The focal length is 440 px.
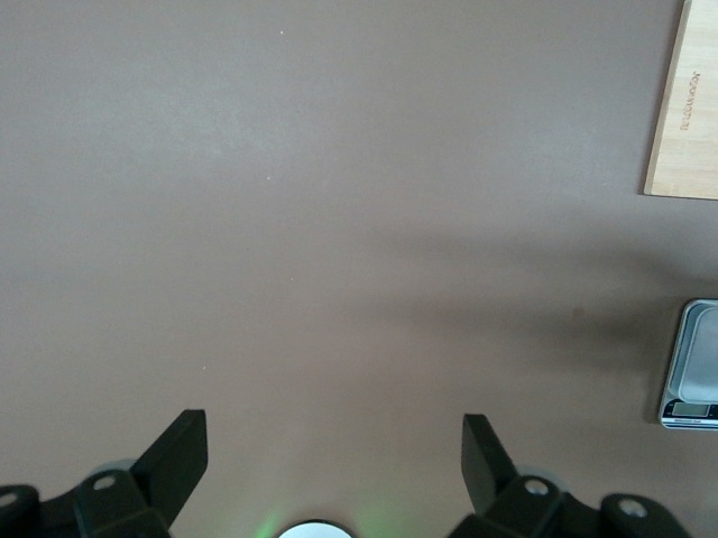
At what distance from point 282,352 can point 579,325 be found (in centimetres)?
43.3

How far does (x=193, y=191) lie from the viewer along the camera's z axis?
0.569 metres

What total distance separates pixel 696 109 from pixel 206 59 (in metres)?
0.626

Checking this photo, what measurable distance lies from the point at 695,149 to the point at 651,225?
10.9cm

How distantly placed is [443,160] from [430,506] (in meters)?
0.533

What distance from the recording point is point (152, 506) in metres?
0.118

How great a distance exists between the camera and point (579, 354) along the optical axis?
64.2cm

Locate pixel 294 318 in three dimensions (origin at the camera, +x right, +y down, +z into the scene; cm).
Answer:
(-9.6, 6.3, 61.3)

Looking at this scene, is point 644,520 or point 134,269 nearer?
point 644,520

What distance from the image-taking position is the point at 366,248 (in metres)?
0.595

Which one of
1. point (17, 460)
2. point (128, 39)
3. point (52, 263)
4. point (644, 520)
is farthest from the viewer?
point (17, 460)

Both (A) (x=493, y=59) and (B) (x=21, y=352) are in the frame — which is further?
(B) (x=21, y=352)

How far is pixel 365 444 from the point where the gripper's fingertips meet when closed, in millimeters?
535

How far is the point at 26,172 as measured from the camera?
21.86 inches

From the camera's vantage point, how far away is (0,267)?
581 mm

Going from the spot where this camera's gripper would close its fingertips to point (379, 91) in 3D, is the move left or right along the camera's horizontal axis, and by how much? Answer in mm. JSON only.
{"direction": "right", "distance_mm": 32}

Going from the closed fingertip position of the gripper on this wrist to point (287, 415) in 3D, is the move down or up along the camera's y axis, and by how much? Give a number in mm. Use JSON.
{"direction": "down", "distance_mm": 148}

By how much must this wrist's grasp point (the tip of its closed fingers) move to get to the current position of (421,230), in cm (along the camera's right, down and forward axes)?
(9.0, -12.1, 42.8)

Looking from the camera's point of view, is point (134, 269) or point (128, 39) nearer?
point (128, 39)

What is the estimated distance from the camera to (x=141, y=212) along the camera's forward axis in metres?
0.572

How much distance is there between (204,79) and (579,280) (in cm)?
57.1

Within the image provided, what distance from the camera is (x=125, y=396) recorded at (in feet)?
2.063

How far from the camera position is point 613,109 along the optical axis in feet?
1.854

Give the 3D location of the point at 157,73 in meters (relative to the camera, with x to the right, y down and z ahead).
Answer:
(-0.254, -0.249, 0.535)

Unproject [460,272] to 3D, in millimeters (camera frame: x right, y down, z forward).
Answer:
(137, -1, 607)

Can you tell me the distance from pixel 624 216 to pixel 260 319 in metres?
0.526

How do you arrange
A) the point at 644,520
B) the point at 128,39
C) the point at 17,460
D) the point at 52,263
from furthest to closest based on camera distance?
the point at 17,460 > the point at 52,263 > the point at 128,39 > the point at 644,520
